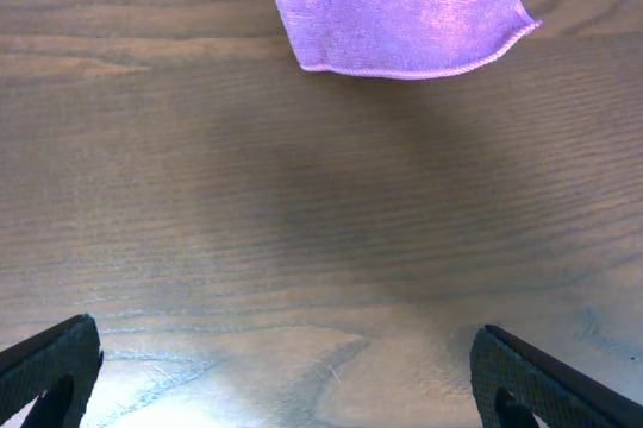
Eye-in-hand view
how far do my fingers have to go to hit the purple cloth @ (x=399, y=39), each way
70 mm to the right, 70 mm up, 188 mm forward

